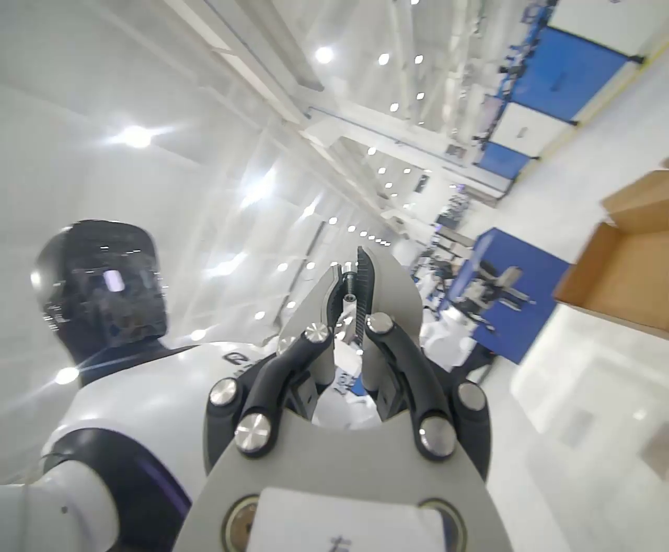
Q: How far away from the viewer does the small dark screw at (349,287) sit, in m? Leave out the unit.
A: 0.13
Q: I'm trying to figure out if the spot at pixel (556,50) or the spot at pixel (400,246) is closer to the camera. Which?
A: spot at pixel (556,50)
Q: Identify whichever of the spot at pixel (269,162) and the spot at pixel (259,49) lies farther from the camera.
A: spot at pixel (269,162)
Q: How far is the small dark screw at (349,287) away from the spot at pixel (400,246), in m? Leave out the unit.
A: 6.90
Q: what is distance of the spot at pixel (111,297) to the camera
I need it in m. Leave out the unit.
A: 0.36
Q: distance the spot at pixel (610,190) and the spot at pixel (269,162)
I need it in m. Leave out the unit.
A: 4.44
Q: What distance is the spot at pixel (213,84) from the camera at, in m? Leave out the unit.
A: 3.11
